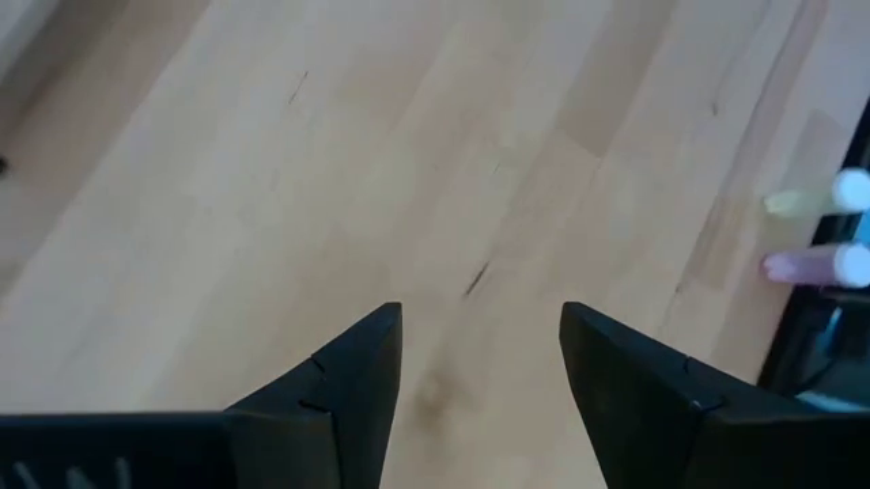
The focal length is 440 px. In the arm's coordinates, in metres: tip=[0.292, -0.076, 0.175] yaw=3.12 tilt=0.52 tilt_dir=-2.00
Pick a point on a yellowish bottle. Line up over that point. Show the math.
Yellowish bottle: at (840, 197)
Going straight down, the gripper lands at: (395, 311)
Gap right in the picture ≈ 0.282 m
Gap up in the picture ≈ 0.072 m
Picture right, in the arm's axes = (cos(yaw), sin(yaw)) = (cos(3.12), sin(3.12)) = (-1.000, 0.022)
Picture up, in the arm's axes = (-sin(yaw), cos(yaw)) = (-0.022, -1.000)
Move = gap right × picture right + gap up × picture up = 0.282 × (-1.000, 0.022) + 0.072 × (-0.022, -1.000) = (-0.284, -0.066) m
Goal = tip + move = (0.292, -0.076) + (-0.284, -0.066) = (0.008, -0.142) m
Length of the move = √((-0.284)² + (-0.066)²) = 0.292 m
Lined up before the move (within 0.02 m)? 0.292 ≥ 0.02, so no
